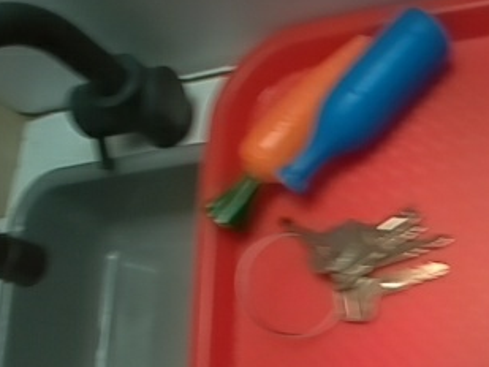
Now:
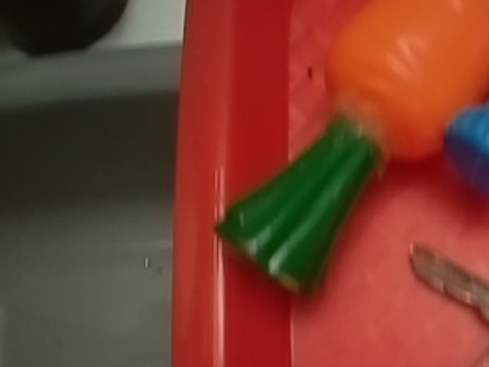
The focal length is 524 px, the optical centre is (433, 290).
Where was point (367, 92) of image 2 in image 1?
[252, 162]
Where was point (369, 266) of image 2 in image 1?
[266, 225]
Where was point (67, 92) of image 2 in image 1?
[169, 163]
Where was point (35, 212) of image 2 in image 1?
[161, 216]
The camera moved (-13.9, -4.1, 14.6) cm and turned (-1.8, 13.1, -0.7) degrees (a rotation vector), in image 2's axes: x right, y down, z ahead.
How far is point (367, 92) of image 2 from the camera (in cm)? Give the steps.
In image 1: (252, 162)
Lens distortion: small
With the camera's turn undone = (252, 162) rotated by (1.8, -13.1, 0.7) degrees = (103, 125)
Parallax in x = 103 - 367 = -264 px
Pixels from centre = 103 - 433 = -330 px
Depth = (focal length × move right - pixels from centre × move ahead) / parallax = (524 × (-13.9) - (-330) × 14.6) / (-264) = (-7283.6 - (-4818)) / (-264) = -2465.6 / (-264) = 9.3 cm
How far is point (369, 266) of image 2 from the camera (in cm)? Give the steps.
In image 1: (266, 225)
Lens distortion: small
With the camera's turn undone = (266, 225) rotated by (1.8, -13.1, 0.7) degrees = (121, 197)
Parallax in x = 121 - 369 = -248 px
Pixels from centre = 121 - 433 = -312 px
Depth = (focal length × move right - pixels from centre × move ahead) / parallax = (524 × (-13.9) - (-312) × 14.6) / (-248) = (-7283.6 - (-4555.2)) / (-248) = -2728.4 / (-248) = 11.0 cm
